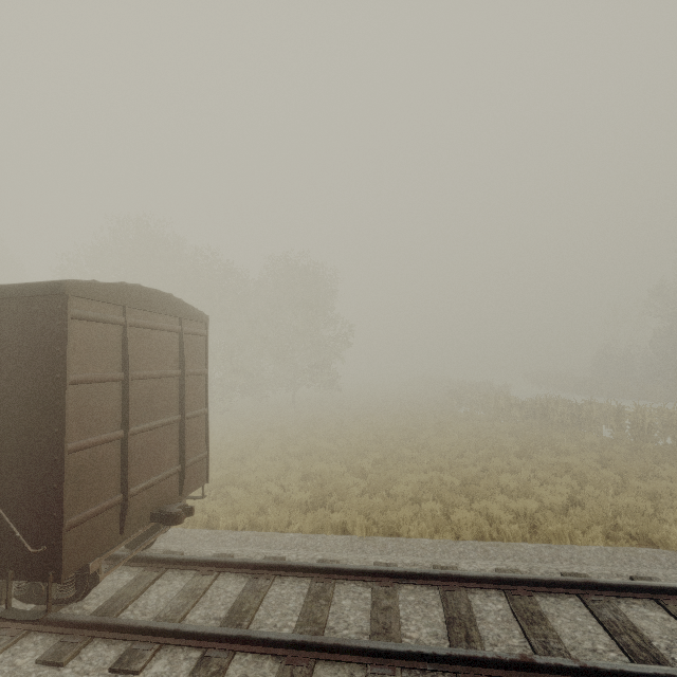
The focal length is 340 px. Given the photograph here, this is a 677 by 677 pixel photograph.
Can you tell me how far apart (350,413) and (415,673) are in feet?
75.4

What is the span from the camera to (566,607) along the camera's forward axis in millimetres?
4934

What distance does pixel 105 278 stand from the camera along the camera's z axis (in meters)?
26.9

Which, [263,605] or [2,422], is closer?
[2,422]

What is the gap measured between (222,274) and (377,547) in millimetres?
24735

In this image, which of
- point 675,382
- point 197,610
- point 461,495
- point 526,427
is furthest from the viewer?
point 675,382

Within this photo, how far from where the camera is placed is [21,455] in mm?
4238

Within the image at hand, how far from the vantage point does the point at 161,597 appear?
5449mm

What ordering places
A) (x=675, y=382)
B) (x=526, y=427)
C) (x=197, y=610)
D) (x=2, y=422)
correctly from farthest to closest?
(x=675, y=382) → (x=526, y=427) → (x=197, y=610) → (x=2, y=422)

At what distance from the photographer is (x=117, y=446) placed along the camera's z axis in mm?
5031

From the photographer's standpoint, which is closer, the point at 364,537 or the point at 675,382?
the point at 364,537

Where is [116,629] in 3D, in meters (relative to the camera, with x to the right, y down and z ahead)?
(-3.03, 3.99, 4.63)

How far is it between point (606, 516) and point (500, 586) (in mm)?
4618

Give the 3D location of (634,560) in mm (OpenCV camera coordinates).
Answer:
(5473, 4102, 6266)

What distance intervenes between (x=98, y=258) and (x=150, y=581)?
27.7m

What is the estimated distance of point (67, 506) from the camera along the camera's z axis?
4.21 meters

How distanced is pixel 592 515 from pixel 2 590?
11349mm

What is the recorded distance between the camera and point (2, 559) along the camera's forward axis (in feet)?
13.7

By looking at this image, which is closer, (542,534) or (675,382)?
(542,534)

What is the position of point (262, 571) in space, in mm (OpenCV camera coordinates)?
(-1317, 4062, 5895)

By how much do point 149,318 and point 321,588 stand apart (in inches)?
208

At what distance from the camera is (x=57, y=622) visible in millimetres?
4773

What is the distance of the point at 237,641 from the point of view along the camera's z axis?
437cm
